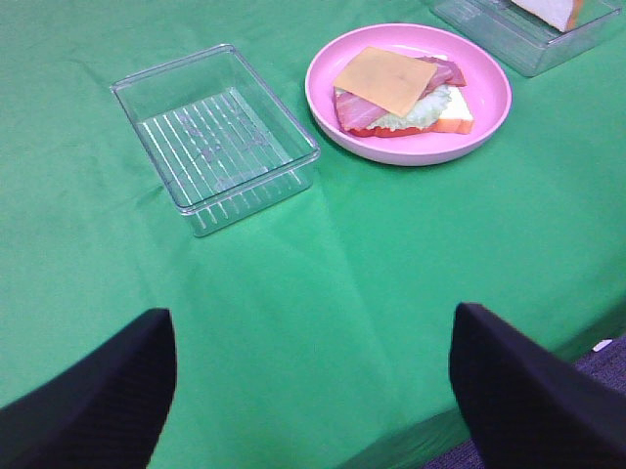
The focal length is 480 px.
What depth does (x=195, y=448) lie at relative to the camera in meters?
0.324

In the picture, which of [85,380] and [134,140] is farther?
[134,140]

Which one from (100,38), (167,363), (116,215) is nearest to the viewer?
(167,363)

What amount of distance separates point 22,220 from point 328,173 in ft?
0.927

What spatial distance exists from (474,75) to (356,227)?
0.782 feet

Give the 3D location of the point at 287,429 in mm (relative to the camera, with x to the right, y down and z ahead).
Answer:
(-17, 147, 330)

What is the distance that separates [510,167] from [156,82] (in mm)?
365

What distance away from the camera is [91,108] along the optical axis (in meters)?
0.533

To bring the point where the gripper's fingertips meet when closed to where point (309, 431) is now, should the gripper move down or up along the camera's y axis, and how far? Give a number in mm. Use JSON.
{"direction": "down", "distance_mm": 116}

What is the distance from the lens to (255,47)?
59.8 centimetres

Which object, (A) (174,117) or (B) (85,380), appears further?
(A) (174,117)

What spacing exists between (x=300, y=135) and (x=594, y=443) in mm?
391

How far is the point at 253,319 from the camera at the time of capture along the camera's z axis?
378 millimetres

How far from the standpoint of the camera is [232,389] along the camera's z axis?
0.346 meters

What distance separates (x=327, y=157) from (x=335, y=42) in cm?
15.2

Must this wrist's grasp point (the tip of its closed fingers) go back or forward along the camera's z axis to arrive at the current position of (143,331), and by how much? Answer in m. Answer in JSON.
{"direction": "back", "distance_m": 0.020}

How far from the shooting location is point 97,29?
626 mm

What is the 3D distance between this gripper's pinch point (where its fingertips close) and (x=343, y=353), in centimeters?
25.2

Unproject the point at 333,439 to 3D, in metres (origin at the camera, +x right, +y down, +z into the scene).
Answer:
(0.015, 0.152, 0.326)

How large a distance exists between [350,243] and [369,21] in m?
0.350

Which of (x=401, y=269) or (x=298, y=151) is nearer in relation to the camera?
(x=401, y=269)

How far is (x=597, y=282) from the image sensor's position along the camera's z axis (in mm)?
396

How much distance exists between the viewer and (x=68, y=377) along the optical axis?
0.085 meters

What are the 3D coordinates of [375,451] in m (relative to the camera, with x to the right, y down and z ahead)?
(0.043, 0.161, 0.328)

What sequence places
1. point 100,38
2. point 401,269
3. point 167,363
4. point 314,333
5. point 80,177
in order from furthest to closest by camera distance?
point 100,38 → point 80,177 → point 401,269 → point 314,333 → point 167,363

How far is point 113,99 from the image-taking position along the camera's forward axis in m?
0.542

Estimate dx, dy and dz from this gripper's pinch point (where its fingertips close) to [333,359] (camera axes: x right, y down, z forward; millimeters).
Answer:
(16, 77, 238)
